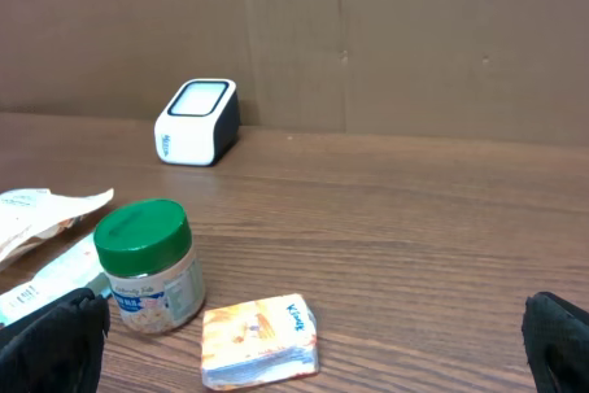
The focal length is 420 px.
Seen from the wrist camera, if the arm fetches the jar and brings it back to the gripper's starting point, is the trip out a move to the left?
a: no
b: yes

b

Would a rule saying the gripper must be to the right of the pale green packet at <72, 274>, in the camera's view, be satisfied?
a: yes
b: no

a

Sweeping right in the camera image, does the gripper travel toward or away from the jar?
a: away from
b: toward

a

Suppose the pale green packet at <72, 274> stays put and the gripper edges left from the camera's view. Does the gap between them shrink?
a: yes
b: no

a

